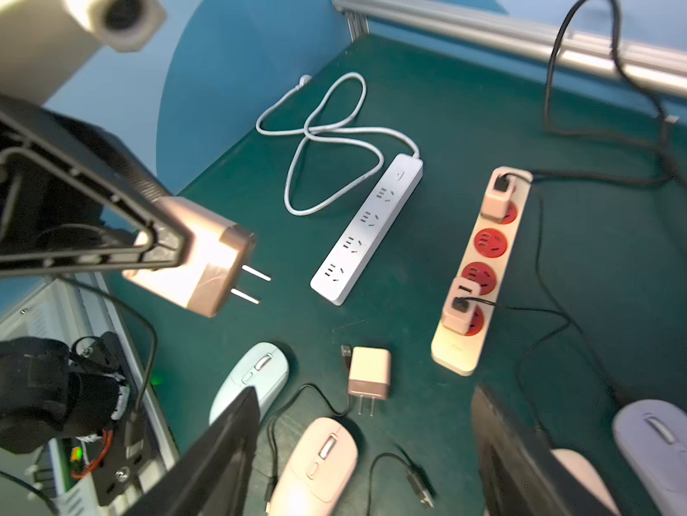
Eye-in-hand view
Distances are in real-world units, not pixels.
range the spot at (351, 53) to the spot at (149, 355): 70.6 cm
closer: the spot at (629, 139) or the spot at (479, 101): the spot at (629, 139)
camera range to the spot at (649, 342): 28.1 cm
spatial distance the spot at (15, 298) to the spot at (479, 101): 89.5 cm
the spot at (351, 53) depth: 68.3 cm
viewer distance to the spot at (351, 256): 38.8 cm
